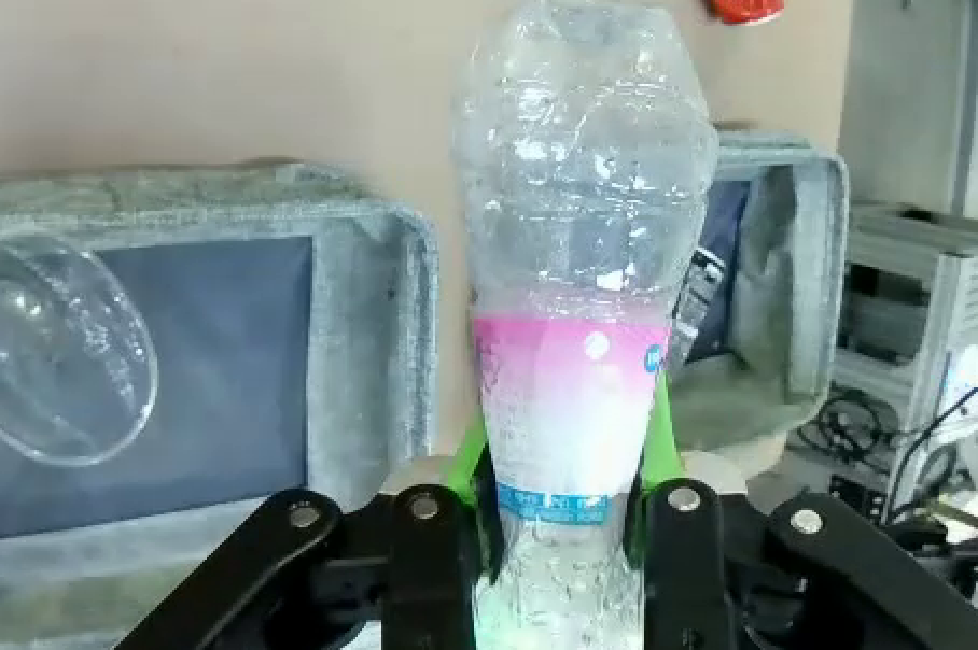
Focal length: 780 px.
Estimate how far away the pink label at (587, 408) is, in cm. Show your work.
Actual size ≈ 2.5 cm
Edge pixels: (484, 404), (647, 411)
Apparent size = √((647 - 484)² + (411 - 404)²) = 163 px
Distance from the camera = focal length · actual size / apparent size = 780 · 2.5 / 163 = 12.0 cm
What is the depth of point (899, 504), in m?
1.514
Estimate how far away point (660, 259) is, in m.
0.113
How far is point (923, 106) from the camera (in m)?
2.741
